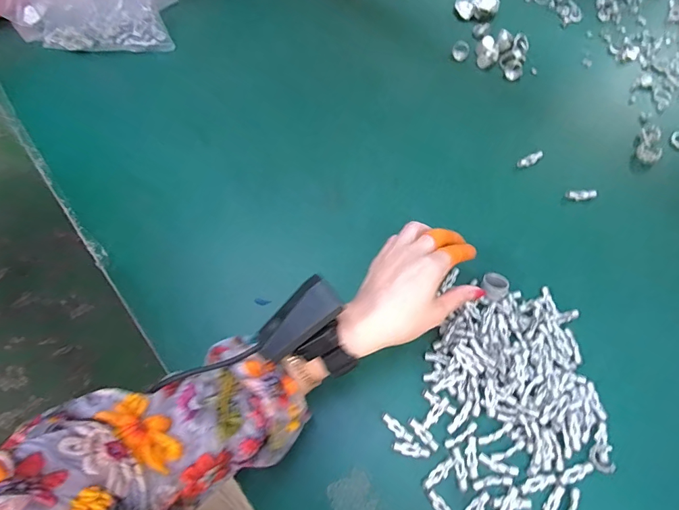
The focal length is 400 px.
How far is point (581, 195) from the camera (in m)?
0.49
